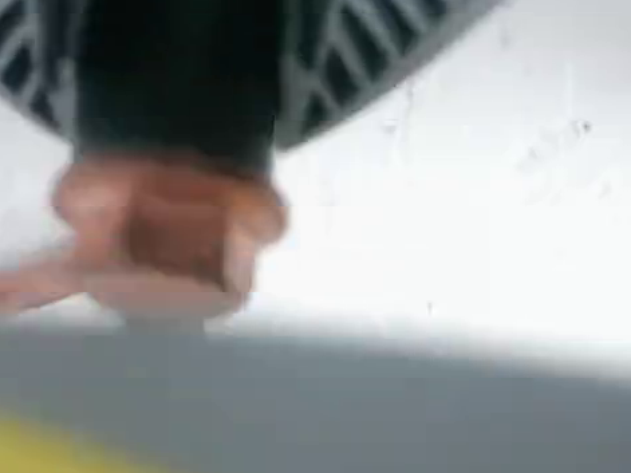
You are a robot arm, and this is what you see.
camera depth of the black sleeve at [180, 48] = 9.7 cm
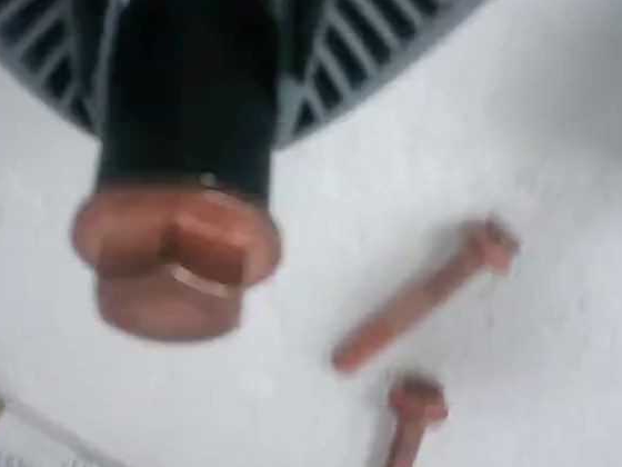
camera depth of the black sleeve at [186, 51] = 10.1 cm
